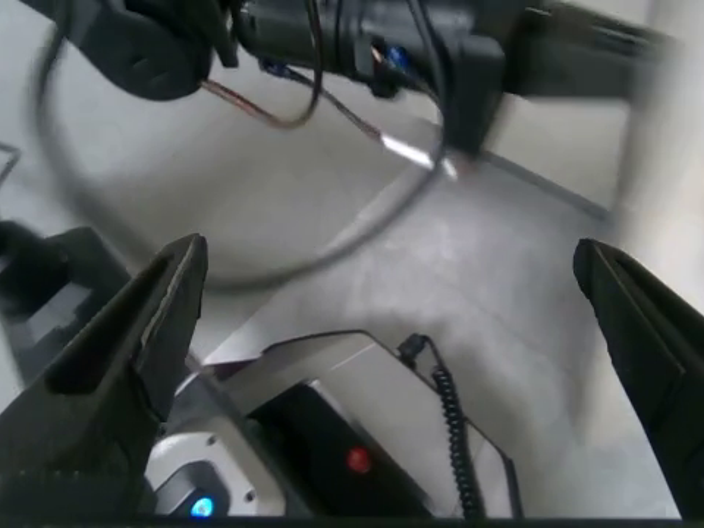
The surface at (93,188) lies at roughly 664 millimetres from the camera.
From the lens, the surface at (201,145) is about 718 millimetres away.
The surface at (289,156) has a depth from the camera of 818 millimetres.
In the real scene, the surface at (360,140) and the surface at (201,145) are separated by 302 millimetres, point to point.
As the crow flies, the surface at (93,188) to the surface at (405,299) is 579 millimetres.
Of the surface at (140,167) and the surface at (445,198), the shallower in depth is the surface at (140,167).
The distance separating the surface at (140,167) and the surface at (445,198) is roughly 612 millimetres.
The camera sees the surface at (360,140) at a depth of 894 millimetres.
